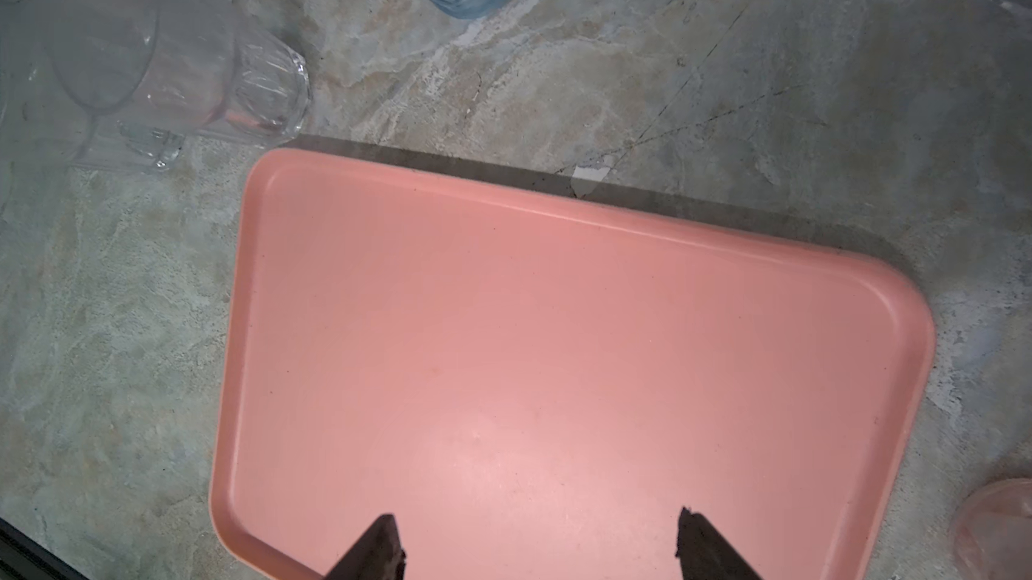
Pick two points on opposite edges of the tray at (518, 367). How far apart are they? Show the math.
Actual span ≈ 38.9 cm
Edge pixels: (224, 383), (884, 505)
Span in the image = √((884 - 224)² + (505 - 383)²) = 671 px
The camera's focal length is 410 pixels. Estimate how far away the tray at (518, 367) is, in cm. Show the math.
Depth = focal length · actual span / span in the image = 410 · 38.9 / 671 = 23.8 cm
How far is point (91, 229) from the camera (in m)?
0.334
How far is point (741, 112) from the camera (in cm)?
19.5
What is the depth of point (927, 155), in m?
0.176
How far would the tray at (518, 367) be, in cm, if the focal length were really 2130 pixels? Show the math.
Depth = focal length · actual span / span in the image = 2130 · 38.9 / 671 = 123.5 cm
